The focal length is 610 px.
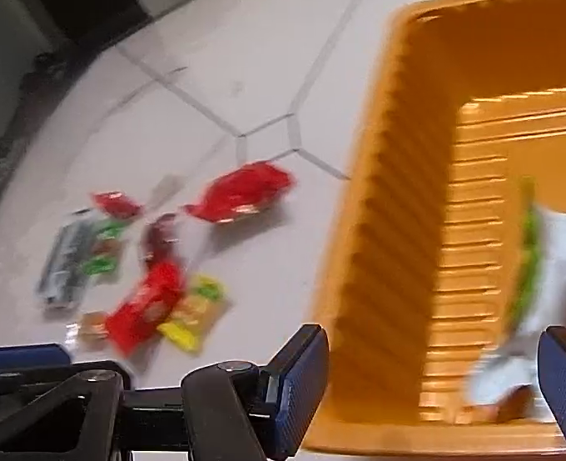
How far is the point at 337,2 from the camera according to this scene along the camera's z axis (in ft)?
1.854

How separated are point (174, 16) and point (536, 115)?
53.1 cm

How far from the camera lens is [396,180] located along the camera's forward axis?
12.16 inches

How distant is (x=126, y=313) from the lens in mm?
387

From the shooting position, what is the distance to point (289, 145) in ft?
1.496

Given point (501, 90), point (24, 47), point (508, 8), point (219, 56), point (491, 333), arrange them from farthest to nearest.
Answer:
1. point (24, 47)
2. point (219, 56)
3. point (501, 90)
4. point (508, 8)
5. point (491, 333)

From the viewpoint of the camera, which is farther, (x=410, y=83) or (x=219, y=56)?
(x=219, y=56)

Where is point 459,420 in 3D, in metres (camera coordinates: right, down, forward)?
(0.076, 0.086, 0.261)

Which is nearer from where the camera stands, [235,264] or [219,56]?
[235,264]

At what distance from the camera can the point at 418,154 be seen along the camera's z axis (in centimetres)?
33.0

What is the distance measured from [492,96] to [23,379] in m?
0.316

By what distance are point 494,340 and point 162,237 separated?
244 millimetres

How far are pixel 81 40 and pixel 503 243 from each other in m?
3.374

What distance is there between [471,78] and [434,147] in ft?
0.211

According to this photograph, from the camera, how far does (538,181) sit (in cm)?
32.0

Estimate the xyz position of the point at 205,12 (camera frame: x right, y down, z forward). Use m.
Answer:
(-0.099, -0.250, 0.700)

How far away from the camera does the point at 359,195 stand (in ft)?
0.940

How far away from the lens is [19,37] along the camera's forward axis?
302.2 centimetres

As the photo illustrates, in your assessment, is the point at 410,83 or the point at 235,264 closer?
the point at 410,83

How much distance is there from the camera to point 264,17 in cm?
61.6

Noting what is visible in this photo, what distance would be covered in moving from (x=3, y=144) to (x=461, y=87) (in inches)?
106.61

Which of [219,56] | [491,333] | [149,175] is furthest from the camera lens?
[219,56]

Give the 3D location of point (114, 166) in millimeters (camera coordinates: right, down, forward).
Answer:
(-160, -57, 571)
